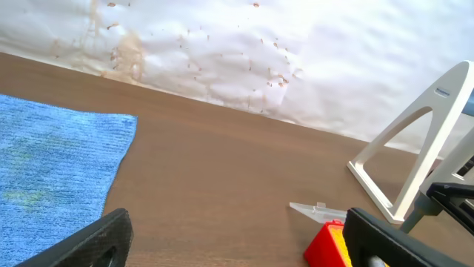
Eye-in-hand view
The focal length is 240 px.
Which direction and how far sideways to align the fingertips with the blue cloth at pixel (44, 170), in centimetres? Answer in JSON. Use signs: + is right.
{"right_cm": -23.6}

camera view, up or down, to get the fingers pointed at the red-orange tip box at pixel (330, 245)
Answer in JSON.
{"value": "down"}

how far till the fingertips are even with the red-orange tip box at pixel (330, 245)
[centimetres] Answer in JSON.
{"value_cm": 11.6}

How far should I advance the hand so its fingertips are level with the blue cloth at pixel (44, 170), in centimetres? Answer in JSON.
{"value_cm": 15.1}

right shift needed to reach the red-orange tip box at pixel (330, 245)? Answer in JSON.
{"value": true}

